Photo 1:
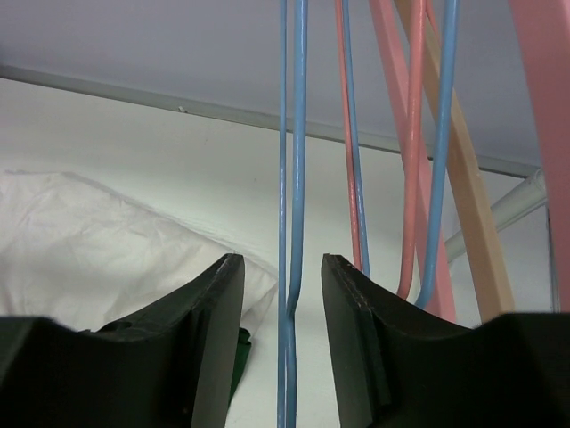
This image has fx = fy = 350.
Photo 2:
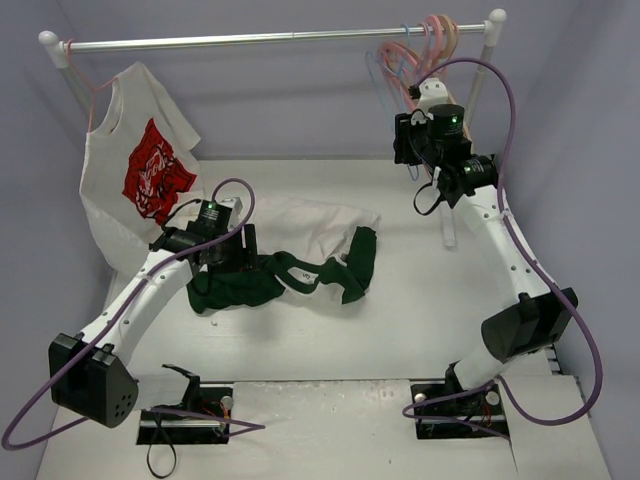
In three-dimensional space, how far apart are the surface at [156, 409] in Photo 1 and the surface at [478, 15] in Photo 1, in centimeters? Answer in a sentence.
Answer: The actual distance between the surface at [156, 409] in Photo 1 and the surface at [478, 15] in Photo 1 is close to 43.3 cm.
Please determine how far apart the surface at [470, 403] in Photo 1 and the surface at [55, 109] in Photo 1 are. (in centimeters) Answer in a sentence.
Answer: From the surface at [470, 403] in Photo 1 to the surface at [55, 109] in Photo 1 it is 68.8 cm.
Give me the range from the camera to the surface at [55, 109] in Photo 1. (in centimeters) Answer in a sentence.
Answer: The distance from the camera to the surface at [55, 109] in Photo 1 comes out to 57.0 cm.
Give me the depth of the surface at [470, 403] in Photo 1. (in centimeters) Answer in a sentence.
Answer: The surface at [470, 403] in Photo 1 is at a depth of 3.8 cm.
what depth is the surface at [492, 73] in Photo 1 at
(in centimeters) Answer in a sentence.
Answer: The distance from the camera to the surface at [492, 73] in Photo 1 comes out to 40.9 cm.
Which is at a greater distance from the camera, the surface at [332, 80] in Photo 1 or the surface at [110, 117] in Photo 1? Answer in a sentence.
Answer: Checking the surface at [332, 80] in Photo 1 against the surface at [110, 117] in Photo 1, the farther from the camera turns out to be the surface at [110, 117] in Photo 1.
